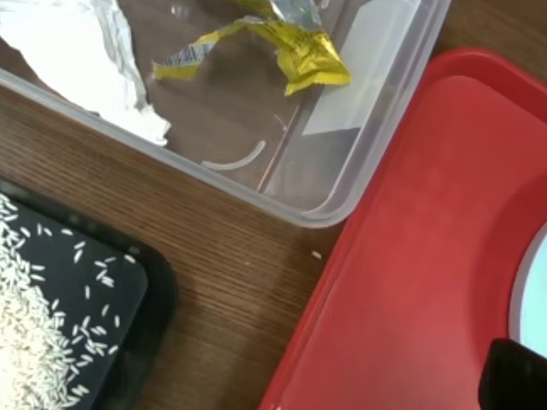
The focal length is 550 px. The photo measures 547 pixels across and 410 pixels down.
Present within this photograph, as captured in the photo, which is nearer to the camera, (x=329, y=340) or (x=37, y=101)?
(x=37, y=101)

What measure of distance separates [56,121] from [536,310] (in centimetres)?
31.0

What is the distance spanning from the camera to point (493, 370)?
0.098m

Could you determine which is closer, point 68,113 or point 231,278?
point 68,113

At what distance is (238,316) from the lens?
0.307 metres

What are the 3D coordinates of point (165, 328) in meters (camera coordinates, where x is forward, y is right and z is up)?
(0.292, -0.058, -0.066)

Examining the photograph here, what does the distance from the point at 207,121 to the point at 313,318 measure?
125 millimetres

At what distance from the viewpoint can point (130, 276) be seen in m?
0.286

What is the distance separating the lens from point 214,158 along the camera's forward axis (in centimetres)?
30.2

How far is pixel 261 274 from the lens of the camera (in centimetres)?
31.1

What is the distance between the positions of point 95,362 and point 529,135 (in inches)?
11.75

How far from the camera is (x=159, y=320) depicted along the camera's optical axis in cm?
29.1

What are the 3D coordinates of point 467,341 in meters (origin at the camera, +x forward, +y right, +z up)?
(0.349, 0.117, -0.083)

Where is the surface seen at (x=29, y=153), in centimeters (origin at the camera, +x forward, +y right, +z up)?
(27.2, -12.7, 2.6)

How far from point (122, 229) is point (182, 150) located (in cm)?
5.4

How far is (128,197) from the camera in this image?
28.8 centimetres

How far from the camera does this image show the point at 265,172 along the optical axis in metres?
0.310

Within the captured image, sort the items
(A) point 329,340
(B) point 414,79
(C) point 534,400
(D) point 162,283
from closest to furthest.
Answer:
(C) point 534,400 → (B) point 414,79 → (D) point 162,283 → (A) point 329,340

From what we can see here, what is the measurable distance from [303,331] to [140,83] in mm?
162

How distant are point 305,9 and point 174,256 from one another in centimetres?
14.6

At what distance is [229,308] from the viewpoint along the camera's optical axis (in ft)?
1.002

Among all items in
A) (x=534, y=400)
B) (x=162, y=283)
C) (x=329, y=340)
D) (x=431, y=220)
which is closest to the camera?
(x=534, y=400)
